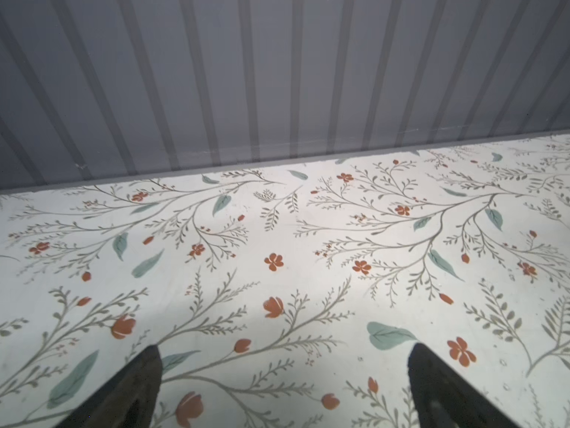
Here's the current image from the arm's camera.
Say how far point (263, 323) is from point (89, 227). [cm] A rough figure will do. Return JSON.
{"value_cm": 20}
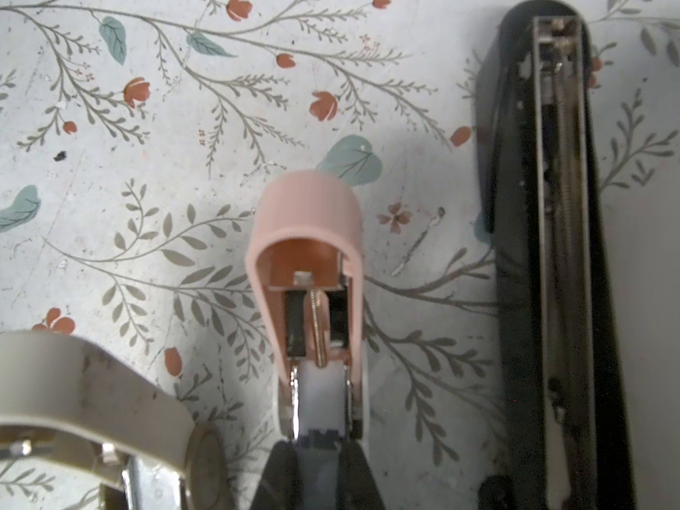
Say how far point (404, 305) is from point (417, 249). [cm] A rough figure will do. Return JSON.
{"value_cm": 2}
